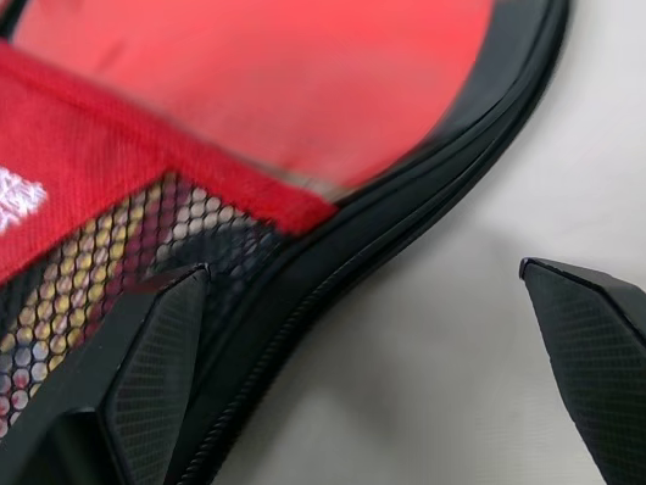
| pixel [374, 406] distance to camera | 11.8 centimetres |
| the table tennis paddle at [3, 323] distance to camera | 11.8 centimetres |
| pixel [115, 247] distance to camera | 11.8 centimetres |
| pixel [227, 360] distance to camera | 10.0 centimetres |
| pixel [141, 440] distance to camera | 6.7 centimetres |
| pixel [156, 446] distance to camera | 7.2 centimetres |
